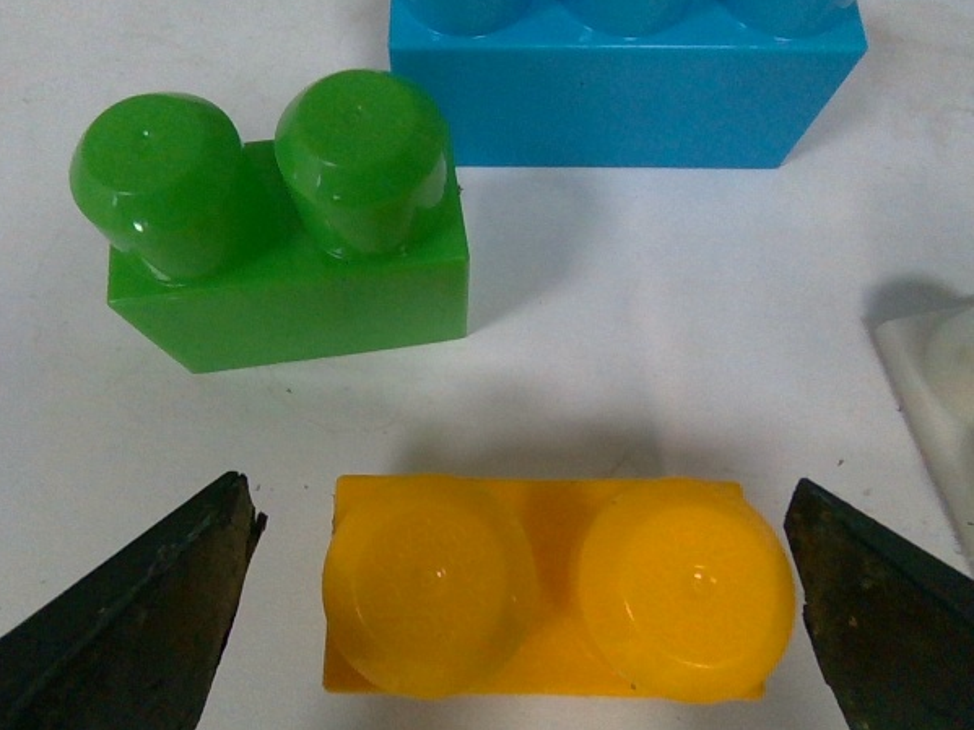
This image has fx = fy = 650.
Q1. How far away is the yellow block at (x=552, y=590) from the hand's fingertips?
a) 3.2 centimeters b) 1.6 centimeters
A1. b

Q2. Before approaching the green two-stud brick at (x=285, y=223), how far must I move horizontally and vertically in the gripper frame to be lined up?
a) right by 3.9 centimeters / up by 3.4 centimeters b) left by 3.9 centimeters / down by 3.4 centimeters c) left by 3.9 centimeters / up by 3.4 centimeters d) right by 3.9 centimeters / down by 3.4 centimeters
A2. c

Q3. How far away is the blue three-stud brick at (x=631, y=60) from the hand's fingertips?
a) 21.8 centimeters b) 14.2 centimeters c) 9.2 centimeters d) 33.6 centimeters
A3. c

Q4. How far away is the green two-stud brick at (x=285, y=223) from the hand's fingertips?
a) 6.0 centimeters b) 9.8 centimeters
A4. a

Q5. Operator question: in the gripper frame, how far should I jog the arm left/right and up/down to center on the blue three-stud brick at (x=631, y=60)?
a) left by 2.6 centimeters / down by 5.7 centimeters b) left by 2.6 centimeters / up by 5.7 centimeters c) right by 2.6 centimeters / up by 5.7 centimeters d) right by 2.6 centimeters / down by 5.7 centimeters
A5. c

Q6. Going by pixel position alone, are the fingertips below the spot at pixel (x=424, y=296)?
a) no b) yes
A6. b

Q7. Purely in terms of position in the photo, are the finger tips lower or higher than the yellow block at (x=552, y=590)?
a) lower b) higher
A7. b

